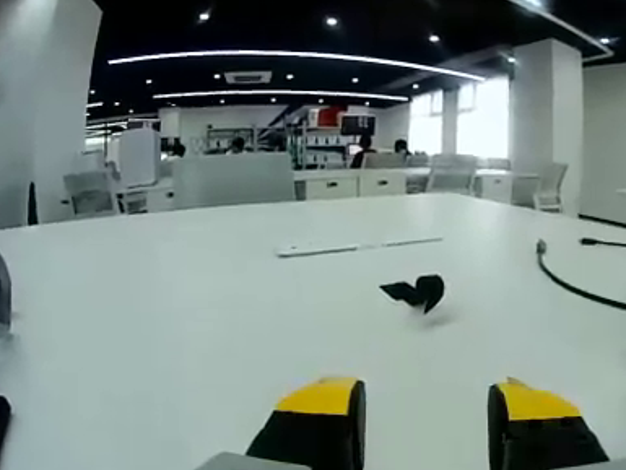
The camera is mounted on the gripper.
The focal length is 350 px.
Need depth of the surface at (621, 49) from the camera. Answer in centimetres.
274.1 cm
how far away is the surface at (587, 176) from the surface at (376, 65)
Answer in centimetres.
411.1 cm
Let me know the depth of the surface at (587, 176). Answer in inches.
154.7 in
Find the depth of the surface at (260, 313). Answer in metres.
0.344 m
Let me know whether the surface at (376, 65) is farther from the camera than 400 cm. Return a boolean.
true
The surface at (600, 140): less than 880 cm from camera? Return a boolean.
true
